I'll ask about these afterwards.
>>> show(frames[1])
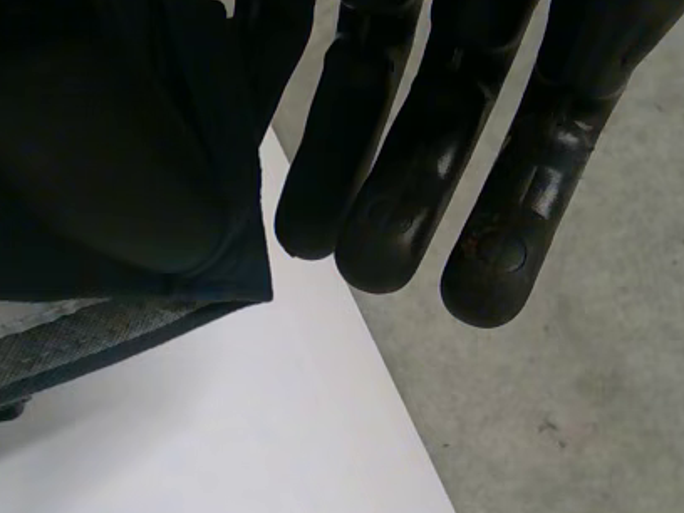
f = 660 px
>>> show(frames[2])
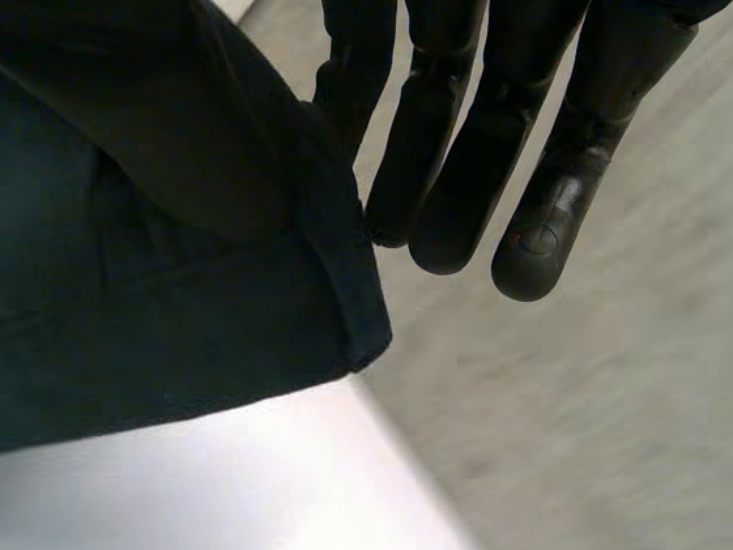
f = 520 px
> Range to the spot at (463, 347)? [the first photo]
It's roughly 578 mm from the lens.
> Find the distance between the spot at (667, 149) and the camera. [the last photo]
Somewhere near 589 mm.
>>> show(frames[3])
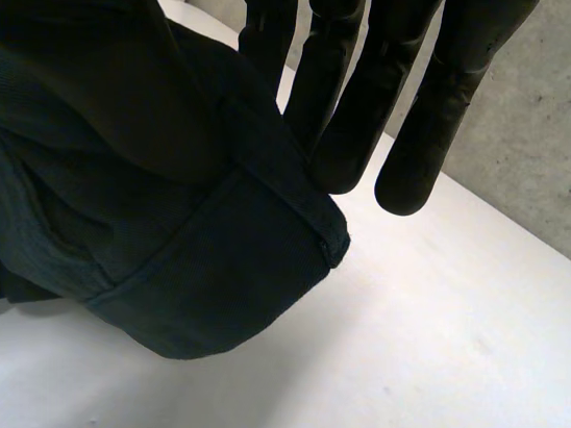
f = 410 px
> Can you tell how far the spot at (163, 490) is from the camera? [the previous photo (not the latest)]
It's 354 mm away.
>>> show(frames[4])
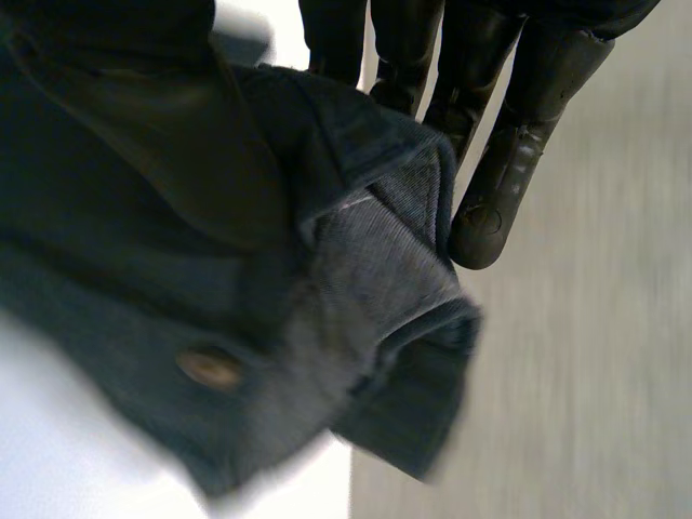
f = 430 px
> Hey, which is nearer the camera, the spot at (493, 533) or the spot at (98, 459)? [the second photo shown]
The spot at (98, 459), it seems.
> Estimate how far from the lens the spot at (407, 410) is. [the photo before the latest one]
About 223 mm from the camera.
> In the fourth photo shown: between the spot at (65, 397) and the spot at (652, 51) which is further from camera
The spot at (652, 51), I'd say.
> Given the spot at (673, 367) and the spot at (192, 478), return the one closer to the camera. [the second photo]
The closer one is the spot at (192, 478).
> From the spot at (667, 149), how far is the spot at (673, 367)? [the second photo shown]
Estimated: 249 mm.
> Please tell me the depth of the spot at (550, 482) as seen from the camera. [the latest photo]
Its depth is about 537 mm.
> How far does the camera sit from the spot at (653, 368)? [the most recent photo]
I'd say 505 mm.
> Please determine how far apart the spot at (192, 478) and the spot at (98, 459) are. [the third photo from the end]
It comes to 72 mm.
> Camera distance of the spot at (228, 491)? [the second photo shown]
Maybe 396 mm.
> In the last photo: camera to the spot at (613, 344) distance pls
Maybe 523 mm.
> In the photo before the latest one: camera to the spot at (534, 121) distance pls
549 mm, roughly.
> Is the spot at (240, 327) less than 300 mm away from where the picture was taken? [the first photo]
No
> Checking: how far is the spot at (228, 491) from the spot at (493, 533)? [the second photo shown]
Estimated: 393 mm.
